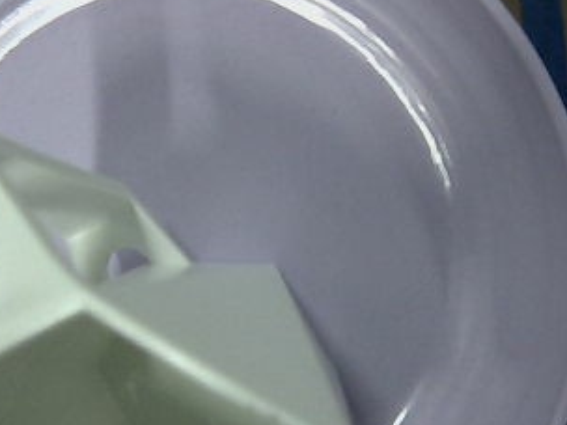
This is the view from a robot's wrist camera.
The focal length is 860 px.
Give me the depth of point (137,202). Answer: 0.223 meters, roughly.
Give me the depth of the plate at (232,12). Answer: 0.213 meters, roughly.
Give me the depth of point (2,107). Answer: 0.222 meters, roughly.
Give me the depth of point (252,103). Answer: 0.217 meters, roughly.
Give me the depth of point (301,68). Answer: 0.215 meters, roughly.
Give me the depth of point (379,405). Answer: 0.225 meters, roughly.
